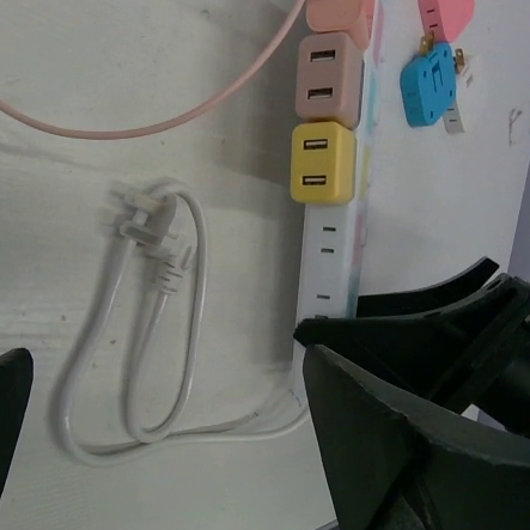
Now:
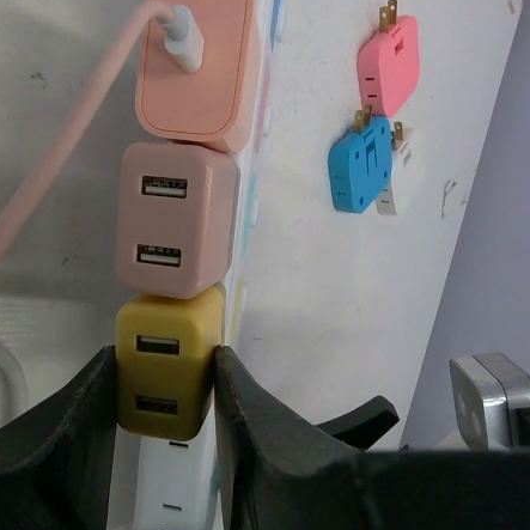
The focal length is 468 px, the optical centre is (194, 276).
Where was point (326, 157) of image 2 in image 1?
[398, 77]
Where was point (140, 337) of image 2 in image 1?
[305, 142]
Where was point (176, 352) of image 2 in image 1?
[326, 147]
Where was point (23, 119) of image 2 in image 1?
[201, 39]
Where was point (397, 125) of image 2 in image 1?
[458, 51]
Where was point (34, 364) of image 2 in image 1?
[209, 211]
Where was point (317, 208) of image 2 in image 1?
[394, 122]
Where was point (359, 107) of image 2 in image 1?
[423, 34]
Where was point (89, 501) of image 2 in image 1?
on the gripper
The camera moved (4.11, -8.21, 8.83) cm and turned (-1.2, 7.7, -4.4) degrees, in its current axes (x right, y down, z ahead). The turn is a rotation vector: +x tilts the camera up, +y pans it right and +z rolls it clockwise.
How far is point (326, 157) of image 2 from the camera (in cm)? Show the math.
Match in image 1: (398, 77)
Lens distortion: small
With the camera's turn undone = (398, 77) rotated by (1.2, -7.7, 4.4) degrees = (342, 89)
Shift in y = 89 - 157 = -68 px
Pixels from centre = 89 - 276 = -187 px
Depth = (focal length · move down - pixels from centre · move ahead) / shift = (468 · (-8.21) - (-187) · 8.83) / (-68) = (-3842.28 - (-1651.21)) / (-68) = -2191.07 / (-68) = 32.2 cm
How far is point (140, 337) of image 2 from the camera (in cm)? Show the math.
Match in image 1: (305, 142)
Lens distortion: small
With the camera's turn undone = (305, 142) rotated by (1.2, -7.7, 4.4) degrees = (251, 141)
Shift in y = 141 - 337 = -196 px
Pixels from centre = 141 - 276 = -135 px
Depth = (focal length · move down - pixels from centre · move ahead) / shift = (468 · (-8.21) - (-135) · 8.83) / (-196) = (-3842.28 - (-1192.05)) / (-196) = -2650.23 / (-196) = 13.5 cm
